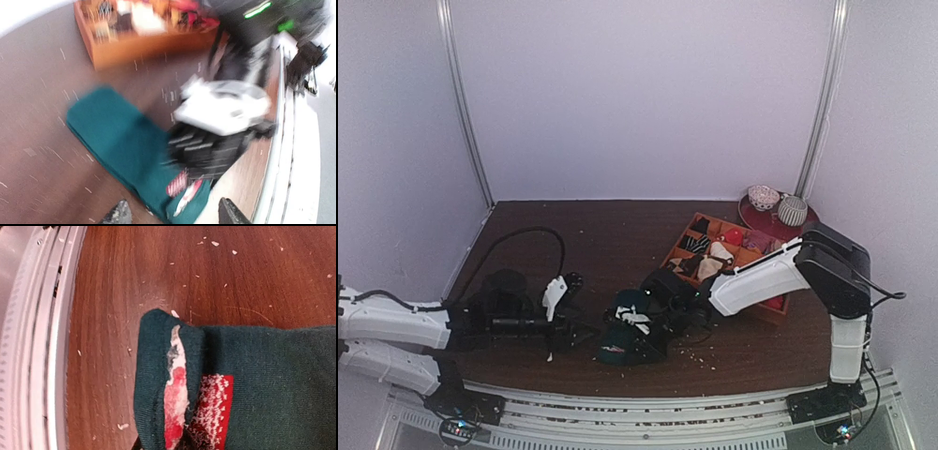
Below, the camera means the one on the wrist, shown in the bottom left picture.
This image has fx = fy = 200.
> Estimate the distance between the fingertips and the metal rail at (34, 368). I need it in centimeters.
14.0 centimeters
